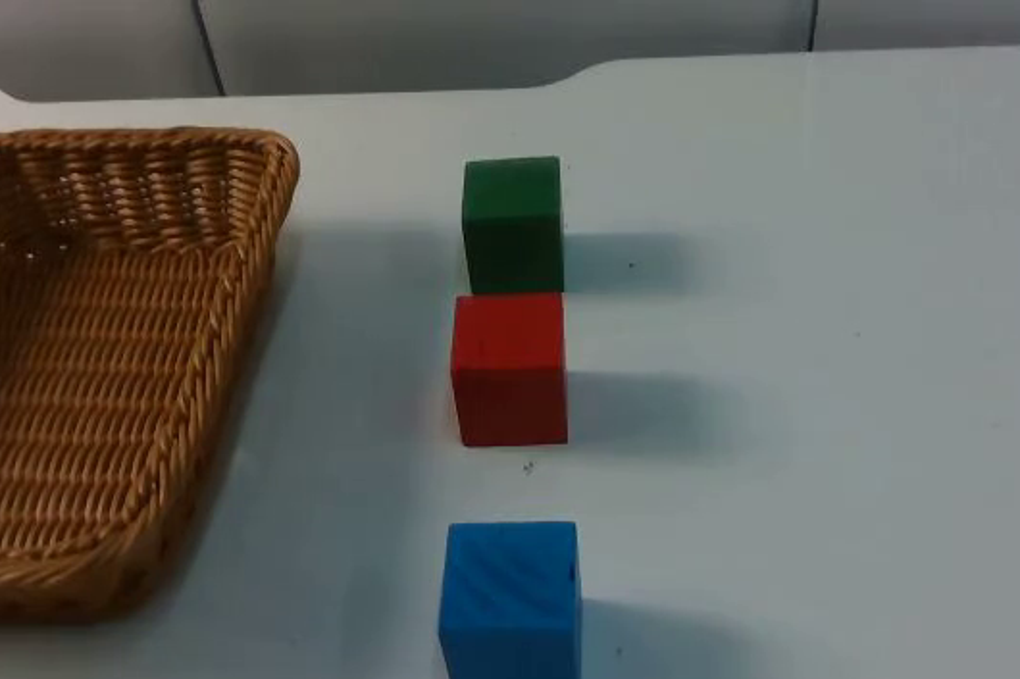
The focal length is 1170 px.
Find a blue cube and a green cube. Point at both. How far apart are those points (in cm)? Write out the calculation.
Blue cube: pixel (510, 608), depth ≈ 41.8 cm
Green cube: pixel (510, 226), depth ≈ 56.6 cm
Offset in the image plane ≈ 17.1 cm
Depth offset = 56.6 − 41.8 = 14.8 cm
Straight-line distance = √(offset in the image plane² + depth offset²) = √(17.1² + 14.8²) = 22.6 cm
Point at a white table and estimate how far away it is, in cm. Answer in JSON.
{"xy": [876, 483], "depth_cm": 51.0}
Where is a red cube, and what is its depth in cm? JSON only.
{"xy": [510, 368], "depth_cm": 50.2}
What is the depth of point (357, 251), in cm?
65.5
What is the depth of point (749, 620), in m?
0.469
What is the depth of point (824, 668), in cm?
45.1
